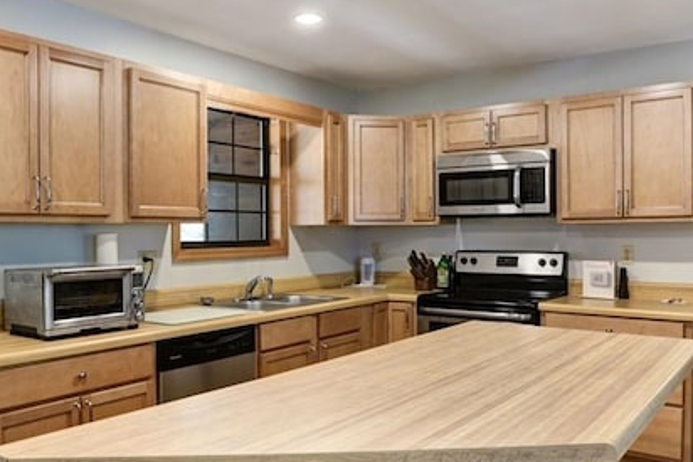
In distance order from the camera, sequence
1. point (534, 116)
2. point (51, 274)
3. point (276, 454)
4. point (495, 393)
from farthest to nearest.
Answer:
point (534, 116)
point (51, 274)
point (495, 393)
point (276, 454)

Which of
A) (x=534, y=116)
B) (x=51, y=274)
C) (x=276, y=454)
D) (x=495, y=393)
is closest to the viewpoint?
(x=276, y=454)

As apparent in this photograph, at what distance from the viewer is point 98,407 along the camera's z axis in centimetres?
253

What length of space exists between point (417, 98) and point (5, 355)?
346cm

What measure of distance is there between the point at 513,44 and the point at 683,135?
1.05 metres

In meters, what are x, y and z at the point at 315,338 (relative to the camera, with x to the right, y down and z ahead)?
(-0.18, 0.61, 3.66)

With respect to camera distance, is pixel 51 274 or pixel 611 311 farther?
pixel 611 311

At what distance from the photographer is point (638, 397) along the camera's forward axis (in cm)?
159

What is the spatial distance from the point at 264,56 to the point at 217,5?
3.06 ft

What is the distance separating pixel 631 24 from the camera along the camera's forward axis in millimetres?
3540

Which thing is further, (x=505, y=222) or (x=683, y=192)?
(x=505, y=222)

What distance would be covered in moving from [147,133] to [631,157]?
2.62 meters

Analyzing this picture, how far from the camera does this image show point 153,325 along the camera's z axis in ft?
9.60

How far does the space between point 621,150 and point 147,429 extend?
3249 millimetres

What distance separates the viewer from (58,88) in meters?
2.71

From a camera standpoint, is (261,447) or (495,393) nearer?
(261,447)

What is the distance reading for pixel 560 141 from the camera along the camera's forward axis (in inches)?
156

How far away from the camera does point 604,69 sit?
13.5ft

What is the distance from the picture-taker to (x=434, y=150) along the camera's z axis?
4435mm

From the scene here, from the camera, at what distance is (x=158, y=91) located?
314 cm

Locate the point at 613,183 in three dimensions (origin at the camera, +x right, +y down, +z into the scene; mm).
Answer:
(1515, -266, 3803)

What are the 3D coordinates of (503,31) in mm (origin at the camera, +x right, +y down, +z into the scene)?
(855, -1091, 3635)

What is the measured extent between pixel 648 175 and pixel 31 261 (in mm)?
3225
